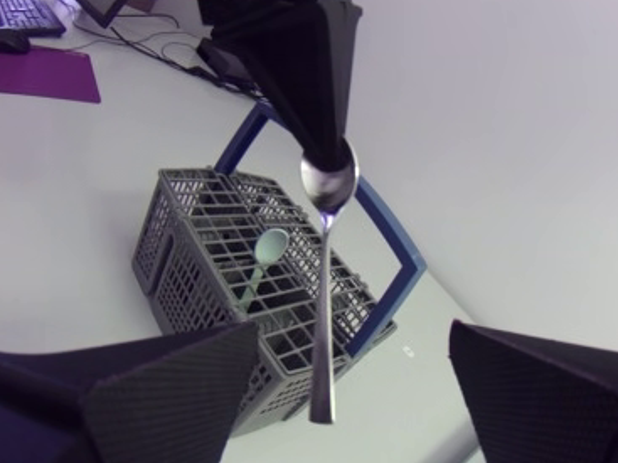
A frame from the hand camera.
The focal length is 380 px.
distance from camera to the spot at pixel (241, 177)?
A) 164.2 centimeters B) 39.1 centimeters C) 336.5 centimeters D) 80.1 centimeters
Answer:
B) 39.1 centimeters
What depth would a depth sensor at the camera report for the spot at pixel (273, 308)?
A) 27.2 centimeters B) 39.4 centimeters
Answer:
A) 27.2 centimeters
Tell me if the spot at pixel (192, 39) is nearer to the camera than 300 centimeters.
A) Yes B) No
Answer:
A) Yes
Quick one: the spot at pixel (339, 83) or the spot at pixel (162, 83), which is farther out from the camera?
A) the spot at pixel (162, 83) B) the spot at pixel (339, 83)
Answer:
A) the spot at pixel (162, 83)
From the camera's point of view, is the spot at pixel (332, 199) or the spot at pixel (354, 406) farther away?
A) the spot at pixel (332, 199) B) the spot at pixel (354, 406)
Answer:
B) the spot at pixel (354, 406)
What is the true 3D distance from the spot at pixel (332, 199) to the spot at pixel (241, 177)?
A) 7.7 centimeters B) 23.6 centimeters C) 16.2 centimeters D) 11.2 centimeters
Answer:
B) 23.6 centimeters
